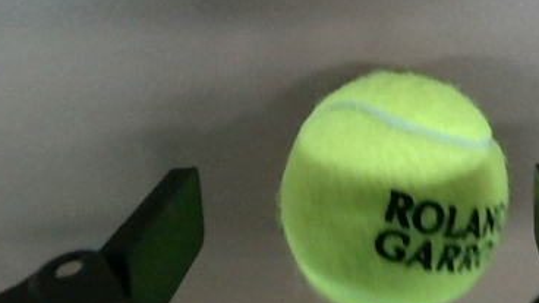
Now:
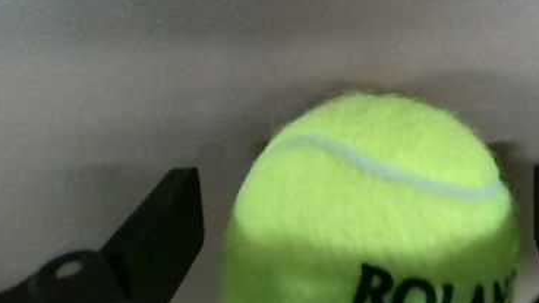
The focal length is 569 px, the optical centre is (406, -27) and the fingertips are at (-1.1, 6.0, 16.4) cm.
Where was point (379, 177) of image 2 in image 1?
[402, 130]
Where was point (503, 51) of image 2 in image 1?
[496, 40]
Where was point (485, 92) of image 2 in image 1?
[482, 73]
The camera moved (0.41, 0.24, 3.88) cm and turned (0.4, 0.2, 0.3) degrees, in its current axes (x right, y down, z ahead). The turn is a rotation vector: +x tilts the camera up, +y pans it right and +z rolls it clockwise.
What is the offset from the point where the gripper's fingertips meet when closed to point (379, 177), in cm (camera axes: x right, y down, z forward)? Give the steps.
In image 1: (402, 130)
Lens distortion: small
Without the rotation = (402, 130) rotated by (-0.4, -0.2, -0.3) degrees = (401, 134)
Shift in y = 134 - 177 = -43 px
Pixels from centre = 134 - (-27) = 161 px
Depth = (focal length · move down - pixels from centre · move ahead) / shift = (569 · 0.24 - 161 · 3.88) / (-43) = (136.56 - 624.68) / (-43) = -488.12 / (-43) = 11.4 cm
Right of the camera = (x - centre x) · depth / focal length = (379 - 406) · 11.4 / 569 = -0.5 cm
Down from the camera = (y - centre y) · depth / focal length = (177 - (-27)) · 11.4 / 569 = 4.1 cm
Offset = (right, down, depth) - fingertips = (-0.5, 4.1, 11.4) - (-1.1, 6.0, 16.4) = (0.6, -1.9, -5.0) cm
Between the fingers? no
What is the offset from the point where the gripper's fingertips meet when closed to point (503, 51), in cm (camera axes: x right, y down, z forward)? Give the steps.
In image 1: (496, 40)
Lens distortion: small
Without the rotation = (496, 40) rotated by (-0.4, -0.2, -0.3) degrees = (494, 44)
Shift in x = 494 - 503 = -9 px, too small to triangulate
Estimated depth ≈ 15.9 cm
Right of the camera = (x - centre x) · depth / focal length = (503 - 406) · 15.9 / 569 = 2.7 cm
Down from the camera = (y - centre y) · depth / focal length = (51 - (-27)) · 15.9 / 569 = 2.2 cm
Offset = (right, down, depth) - fingertips = (2.7, 2.2, 15.9) - (-1.1, 6.0, 16.4) = (3.8, -3.8, -0.5) cm
Between the fingers? no
